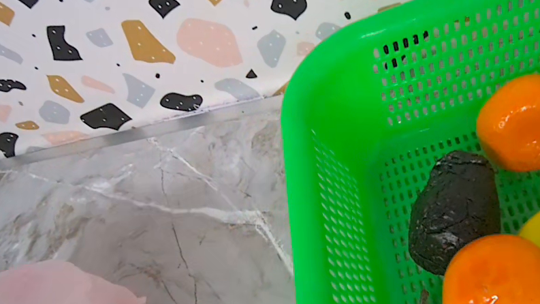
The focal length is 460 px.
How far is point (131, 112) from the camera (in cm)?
51.9
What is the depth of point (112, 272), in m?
0.43
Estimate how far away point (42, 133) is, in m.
0.55
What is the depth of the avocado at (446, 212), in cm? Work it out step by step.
True size ≈ 6.6 cm
Opposite edges: (408, 241), (495, 177)
Apparent size = √((495 − 408)² + (241 − 177)²) = 108 px
Depth = focal length × true size / apparent size = 460 × 6.6 / 108 = 28.1 cm
